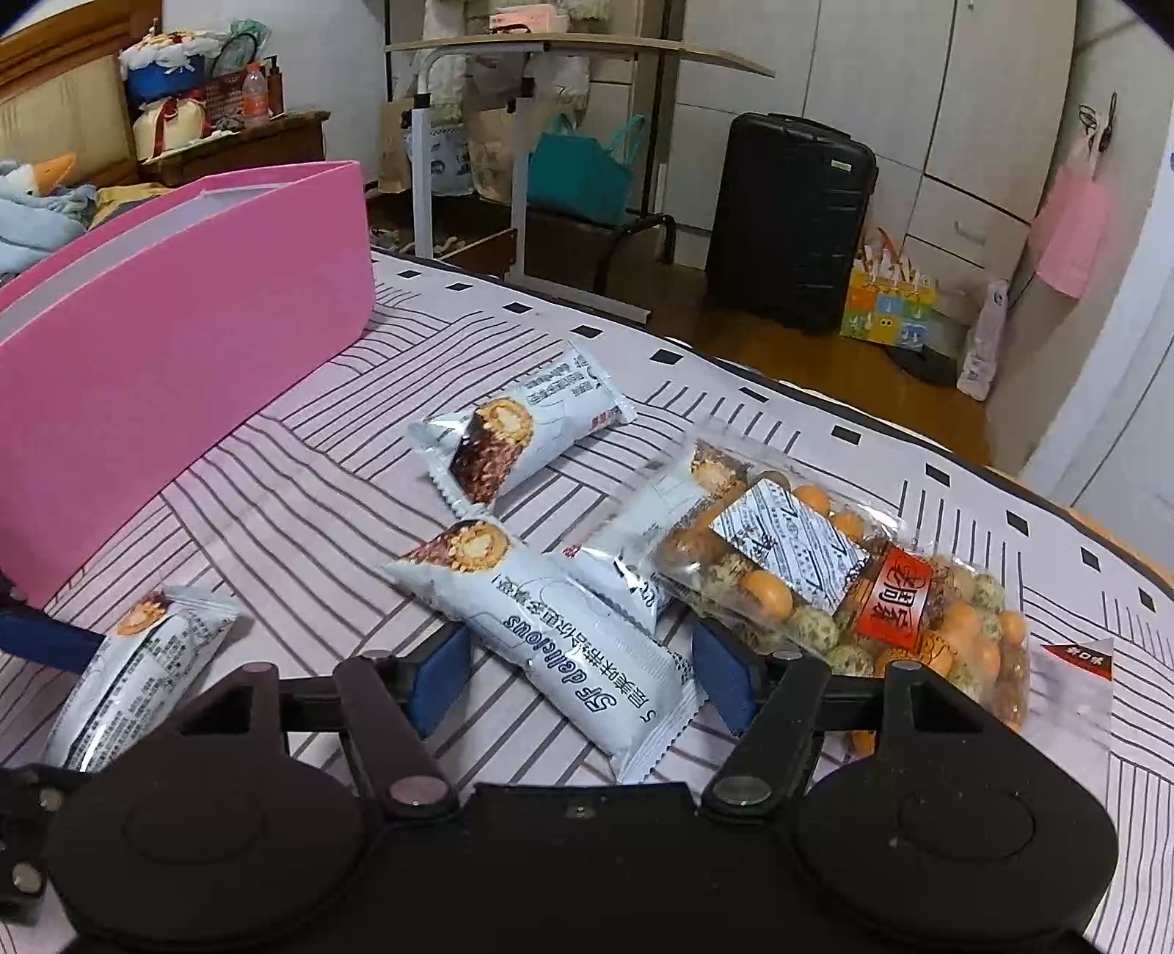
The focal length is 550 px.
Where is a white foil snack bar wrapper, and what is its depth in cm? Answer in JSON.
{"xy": [629, 693], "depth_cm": 14.1}
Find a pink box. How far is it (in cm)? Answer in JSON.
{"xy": [165, 326], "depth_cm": 18.2}
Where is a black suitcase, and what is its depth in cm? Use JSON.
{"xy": [797, 180], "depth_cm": 103.3}
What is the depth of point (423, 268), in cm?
40.1
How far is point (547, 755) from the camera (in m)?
0.143
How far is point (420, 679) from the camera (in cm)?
10.6
